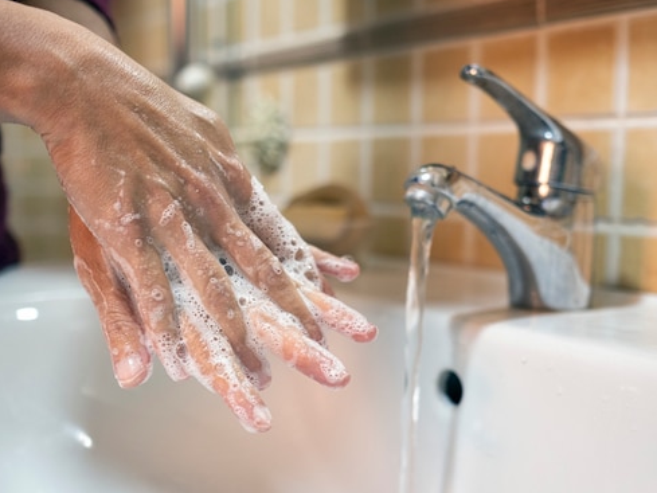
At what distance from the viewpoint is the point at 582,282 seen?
0.50 metres

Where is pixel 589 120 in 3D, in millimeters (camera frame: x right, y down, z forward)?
(202, -98, 552)

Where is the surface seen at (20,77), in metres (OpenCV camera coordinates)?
(-0.14, -0.08, 0.34)

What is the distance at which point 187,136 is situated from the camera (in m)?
0.36

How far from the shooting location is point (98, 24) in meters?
0.60

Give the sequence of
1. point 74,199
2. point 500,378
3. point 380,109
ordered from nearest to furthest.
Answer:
1. point 74,199
2. point 500,378
3. point 380,109

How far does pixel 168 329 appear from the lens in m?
0.34

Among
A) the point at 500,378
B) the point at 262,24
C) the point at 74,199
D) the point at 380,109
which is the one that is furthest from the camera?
the point at 262,24

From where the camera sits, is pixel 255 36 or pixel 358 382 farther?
pixel 255 36

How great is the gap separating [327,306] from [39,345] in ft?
0.87

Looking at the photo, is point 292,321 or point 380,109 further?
point 380,109

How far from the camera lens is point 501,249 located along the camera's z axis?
1.58 ft

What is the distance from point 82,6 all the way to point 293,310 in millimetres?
378

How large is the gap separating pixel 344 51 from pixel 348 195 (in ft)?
0.59

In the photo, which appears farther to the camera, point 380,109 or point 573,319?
point 380,109

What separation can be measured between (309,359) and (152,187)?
4.4 inches

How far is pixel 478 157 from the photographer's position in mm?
628

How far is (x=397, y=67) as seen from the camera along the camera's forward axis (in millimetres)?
698

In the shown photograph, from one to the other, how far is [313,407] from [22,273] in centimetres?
32

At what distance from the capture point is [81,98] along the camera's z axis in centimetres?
34

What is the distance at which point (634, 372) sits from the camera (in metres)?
0.37

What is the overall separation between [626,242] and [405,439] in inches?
9.5

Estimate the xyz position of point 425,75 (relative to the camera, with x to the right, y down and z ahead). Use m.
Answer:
(0.09, -0.16, 0.67)
